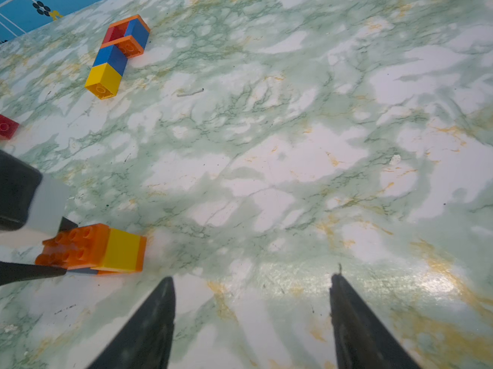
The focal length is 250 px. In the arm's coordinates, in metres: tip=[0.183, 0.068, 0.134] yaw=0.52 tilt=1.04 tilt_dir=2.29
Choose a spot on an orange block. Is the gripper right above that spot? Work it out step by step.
Orange block: at (77, 248)
Spot straight below the gripper: (303, 302)
Offset right in the picture: about -0.183 m
Offset up in the picture: about 0.036 m
Picture right, in the arm's axes = (cos(yaw), sin(yaw)) = (cos(0.52), sin(0.52)) = (0.868, 0.497)
Picture up, in the arm's axes = (-sin(yaw), cos(yaw)) = (-0.497, 0.868)
Move = offset right * picture right + offset up * picture up = -0.183 * (0.868, 0.497) + 0.036 * (-0.497, 0.868) = (-0.177, -0.060) m
Goal = tip + move = (0.183, 0.068) + (-0.177, -0.060) = (0.006, 0.008) m
Distance to move = sqrt((-0.177)^2 + (-0.060)^2) = 0.187 m
Lined up (within 0.02 m)? 0.187 >= 0.02, so no
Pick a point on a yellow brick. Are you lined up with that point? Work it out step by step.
Yellow brick: at (104, 79)
Spot straight below the gripper: (303, 302)
Offset right in the picture: about -0.269 m
Offset up in the picture: about 0.279 m
Picture right, in the arm's axes = (cos(yaw), sin(yaw)) = (cos(0.52), sin(0.52)) = (0.868, 0.497)
Picture up, in the arm's axes = (-sin(yaw), cos(yaw)) = (-0.497, 0.868)
Move = offset right * picture right + offset up * picture up = -0.269 * (0.868, 0.497) + 0.279 * (-0.497, 0.868) = (-0.372, 0.108) m
Goal = tip + move = (0.183, 0.068) + (-0.372, 0.108) = (-0.189, 0.176) m
Distance to move = sqrt((-0.372)^2 + 0.108^2) = 0.387 m
Lined up (within 0.02 m)? 0.387 >= 0.02, so no
